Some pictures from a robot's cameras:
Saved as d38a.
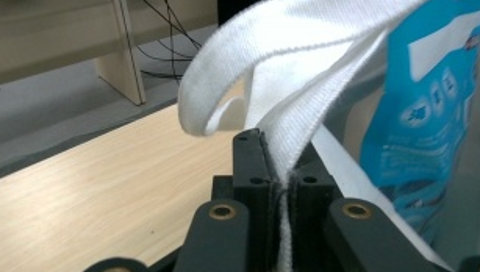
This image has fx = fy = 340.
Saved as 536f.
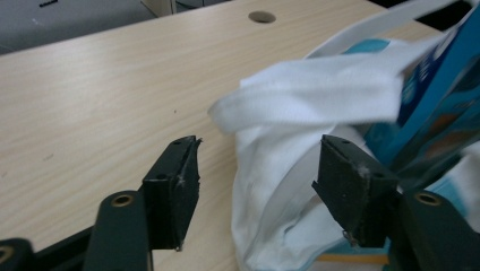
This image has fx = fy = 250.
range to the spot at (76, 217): 0.19 metres.
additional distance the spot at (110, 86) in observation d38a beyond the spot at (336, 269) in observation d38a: 2.16 metres.
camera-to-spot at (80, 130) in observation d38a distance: 1.83 metres.
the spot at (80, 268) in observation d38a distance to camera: 0.33 metres.
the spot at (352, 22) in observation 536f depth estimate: 0.46 metres.
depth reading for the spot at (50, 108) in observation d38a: 2.01 metres.
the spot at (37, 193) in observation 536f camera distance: 0.20 metres.
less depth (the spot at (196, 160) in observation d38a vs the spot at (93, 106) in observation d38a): The spot at (196, 160) in observation d38a.
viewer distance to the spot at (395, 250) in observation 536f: 0.06 metres.
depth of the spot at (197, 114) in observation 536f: 0.27 metres.
